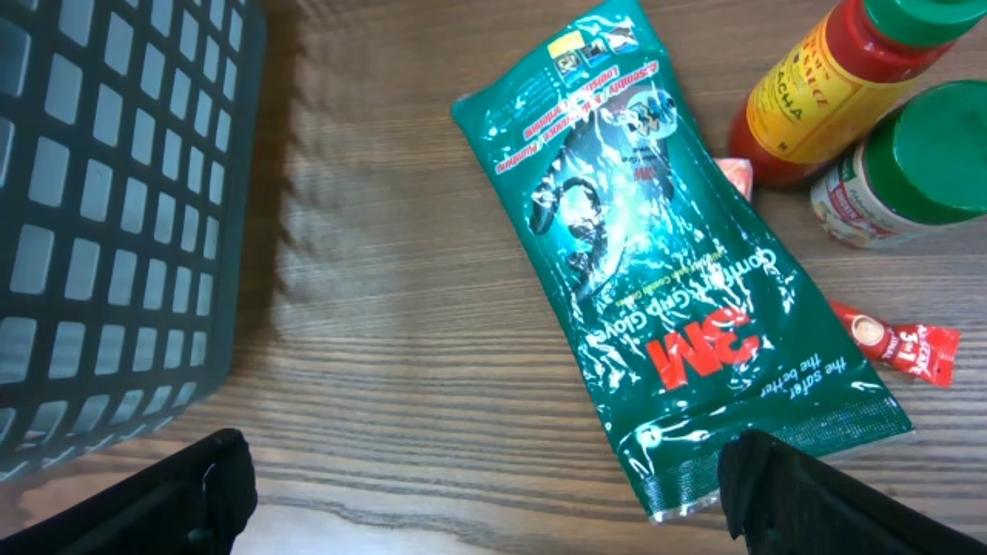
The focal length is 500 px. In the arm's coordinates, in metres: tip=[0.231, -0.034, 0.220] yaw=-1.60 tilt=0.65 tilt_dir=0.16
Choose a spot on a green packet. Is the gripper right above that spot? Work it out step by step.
Green packet: at (717, 355)
Spot straight below the gripper: (543, 394)
Gap right in the image ~ 0.096 m
Gap up in the image ~ 0.024 m
Image right, in the arm's axes = (cos(yaw), sin(yaw)) = (cos(-1.60), sin(-1.60)) = (-0.029, -1.000)
Image up, in the arm's axes = (-sin(yaw), cos(yaw)) = (1.000, -0.029)
Move = gap right * image right + gap up * image up = 0.096 * (-0.029, -1.000) + 0.024 * (1.000, -0.029) = (0.021, -0.097) m
Target = tip + move = (0.231, -0.034) + (0.021, -0.097) = (0.252, -0.131) m
Length of the move = sqrt(0.021**2 + (-0.097)**2) = 0.099 m
Lined up (within 0.02 m)? 0.099 >= 0.02, so no
